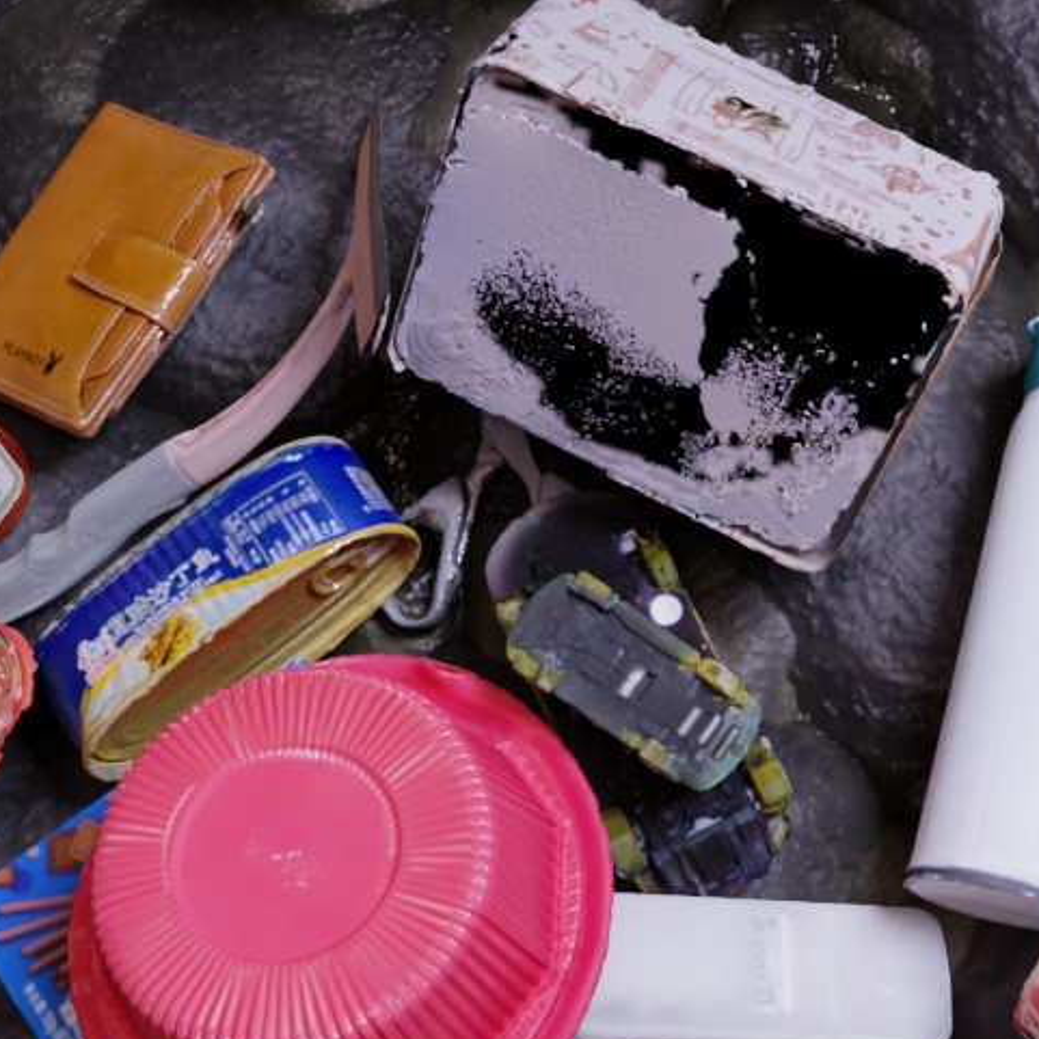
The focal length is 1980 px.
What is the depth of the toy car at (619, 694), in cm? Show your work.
Opposite edges: (539, 505), (741, 893)
True size ≈ 15.8 cm
Size in the image = √((741 − 539)² + (893 − 505)²) = 437 px
Distance from the camera = focal length × true size ÷ size in the image = 1980 × 15.8 ÷ 437 = 71.6 cm
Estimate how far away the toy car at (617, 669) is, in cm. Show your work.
Opposite edges: (522, 600), (745, 757)
True size ≈ 9.3 cm
Size in the image = √((745 − 522)² + (757 − 600)²) = 273 px
Distance from the camera = focal length × true size ÷ size in the image = 1980 × 9.3 ÷ 273 = 67.5 cm
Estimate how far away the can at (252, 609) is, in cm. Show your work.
Opposite edges: (56, 714), (381, 490)
True size ≈ 14.5 cm
Size in the image = √((381 − 56)² + (714 − 490)²) = 395 px
Distance from the camera = focal length × true size ÷ size in the image = 1980 × 14.5 ÷ 395 = 72.7 cm
